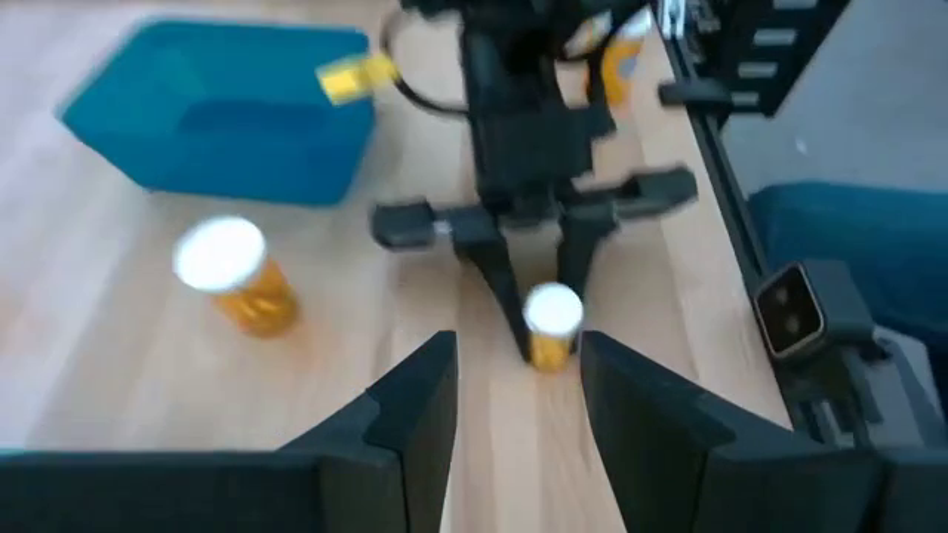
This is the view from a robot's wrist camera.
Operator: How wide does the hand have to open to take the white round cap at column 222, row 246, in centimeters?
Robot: 4.8 cm
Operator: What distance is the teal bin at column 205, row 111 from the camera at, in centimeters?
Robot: 40.5 cm
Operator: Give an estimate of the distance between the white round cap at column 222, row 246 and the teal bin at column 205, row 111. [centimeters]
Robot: 22.2 cm
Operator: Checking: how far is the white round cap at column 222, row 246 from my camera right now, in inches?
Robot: 9.8 in
